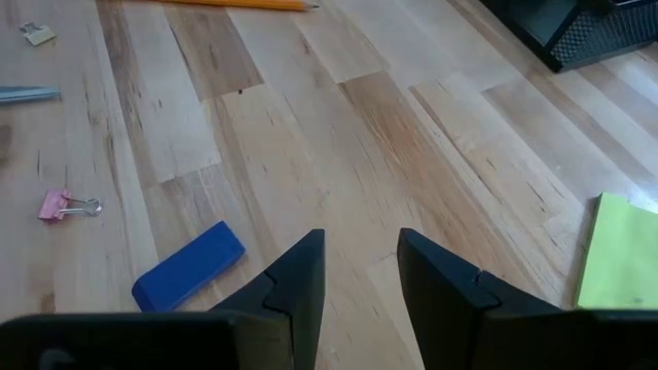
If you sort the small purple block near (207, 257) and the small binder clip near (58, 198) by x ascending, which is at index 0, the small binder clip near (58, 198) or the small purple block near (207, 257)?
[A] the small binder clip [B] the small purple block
A
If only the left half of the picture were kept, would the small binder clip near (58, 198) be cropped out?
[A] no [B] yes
A
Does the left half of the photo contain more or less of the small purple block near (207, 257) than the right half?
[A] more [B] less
A
